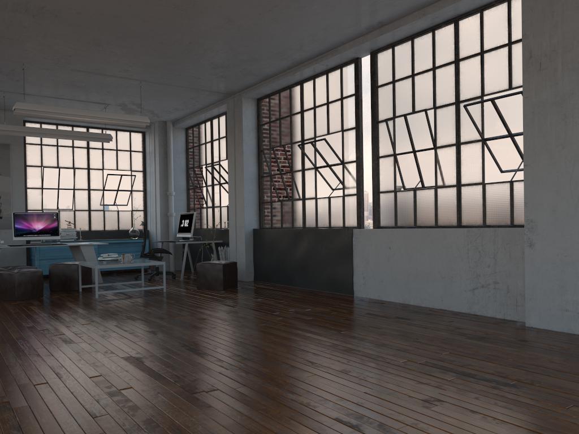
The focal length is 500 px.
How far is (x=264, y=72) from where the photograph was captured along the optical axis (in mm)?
7527

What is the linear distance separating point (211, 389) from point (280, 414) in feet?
1.88

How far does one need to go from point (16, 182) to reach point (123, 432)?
892cm

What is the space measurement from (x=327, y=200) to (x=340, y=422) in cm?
508

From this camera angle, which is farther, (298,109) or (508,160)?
(298,109)

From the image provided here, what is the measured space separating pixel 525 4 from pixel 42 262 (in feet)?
29.5

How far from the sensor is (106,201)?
11.3 meters

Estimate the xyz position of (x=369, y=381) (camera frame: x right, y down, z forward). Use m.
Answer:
(0.48, 0.91, 3.02)

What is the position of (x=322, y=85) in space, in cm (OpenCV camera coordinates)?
(48, -213, 733)

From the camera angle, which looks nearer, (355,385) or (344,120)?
(355,385)

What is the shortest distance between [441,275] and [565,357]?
2.08 m

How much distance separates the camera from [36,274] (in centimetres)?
698

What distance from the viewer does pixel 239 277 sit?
8.79 meters

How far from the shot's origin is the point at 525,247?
4518 mm

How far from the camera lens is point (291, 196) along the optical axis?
8.25 meters

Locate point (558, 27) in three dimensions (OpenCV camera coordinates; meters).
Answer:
(2.28, -1.72, 4.24)

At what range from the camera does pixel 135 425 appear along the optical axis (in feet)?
7.95

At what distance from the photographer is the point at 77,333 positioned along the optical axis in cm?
458

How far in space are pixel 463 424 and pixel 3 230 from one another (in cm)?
969

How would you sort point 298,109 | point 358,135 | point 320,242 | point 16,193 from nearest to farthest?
point 358,135
point 320,242
point 298,109
point 16,193

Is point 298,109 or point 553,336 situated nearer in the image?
point 553,336

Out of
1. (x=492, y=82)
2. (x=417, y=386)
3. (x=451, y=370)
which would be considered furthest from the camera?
(x=492, y=82)

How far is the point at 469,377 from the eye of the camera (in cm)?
306
